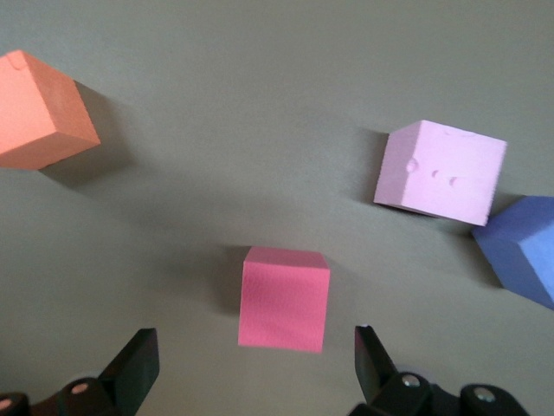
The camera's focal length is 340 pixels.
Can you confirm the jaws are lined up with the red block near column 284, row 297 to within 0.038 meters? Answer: yes
